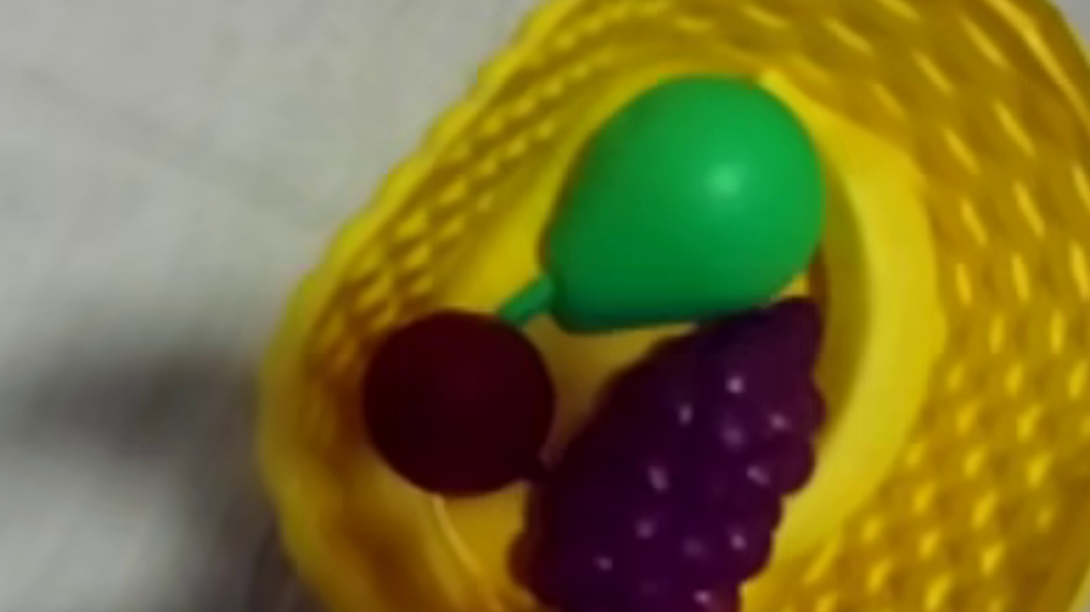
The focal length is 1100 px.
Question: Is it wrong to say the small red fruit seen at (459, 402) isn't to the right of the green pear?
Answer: no

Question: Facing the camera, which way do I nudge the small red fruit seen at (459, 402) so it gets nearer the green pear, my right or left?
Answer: left

